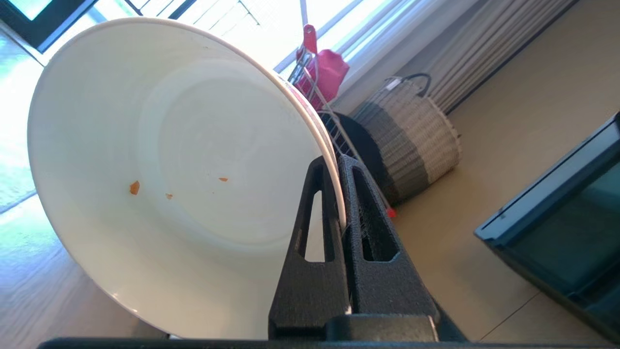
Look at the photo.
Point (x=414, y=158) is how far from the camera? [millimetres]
Approximately 953 mm.
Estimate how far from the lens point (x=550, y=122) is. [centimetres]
It's 87.8 cm away.
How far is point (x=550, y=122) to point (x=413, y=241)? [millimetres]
The distance is about 510 mm.
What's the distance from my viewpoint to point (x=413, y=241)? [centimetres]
92.8 cm, roughly.
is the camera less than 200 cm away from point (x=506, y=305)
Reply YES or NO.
YES
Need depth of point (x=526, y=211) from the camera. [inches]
The depth is 26.5 in.
